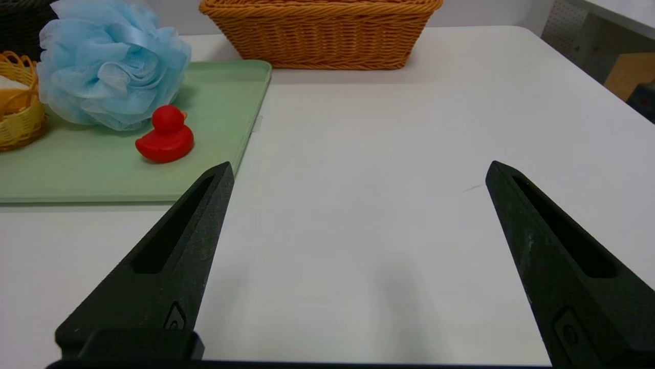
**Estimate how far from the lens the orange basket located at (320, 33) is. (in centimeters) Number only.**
40.3

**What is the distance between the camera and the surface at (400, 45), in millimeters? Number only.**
408

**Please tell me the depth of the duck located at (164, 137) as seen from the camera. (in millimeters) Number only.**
297

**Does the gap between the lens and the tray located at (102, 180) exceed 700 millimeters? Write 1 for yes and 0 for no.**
0

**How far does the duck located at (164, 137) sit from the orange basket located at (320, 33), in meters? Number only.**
0.224

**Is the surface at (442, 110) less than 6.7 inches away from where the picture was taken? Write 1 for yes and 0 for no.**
0

